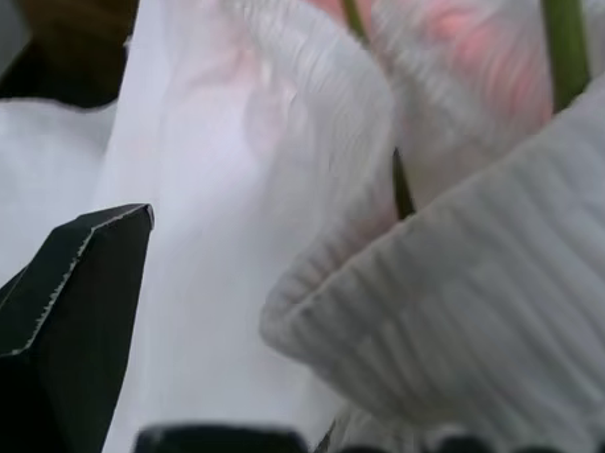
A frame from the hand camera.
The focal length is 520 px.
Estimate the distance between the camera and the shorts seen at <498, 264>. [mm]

82mm

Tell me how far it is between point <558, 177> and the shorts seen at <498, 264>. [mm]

16mm

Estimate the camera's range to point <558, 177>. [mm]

80mm

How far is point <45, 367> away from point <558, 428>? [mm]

72mm

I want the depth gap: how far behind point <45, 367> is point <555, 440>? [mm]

21mm

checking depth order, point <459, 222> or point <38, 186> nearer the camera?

point <459, 222>

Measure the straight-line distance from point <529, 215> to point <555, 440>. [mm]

34mm

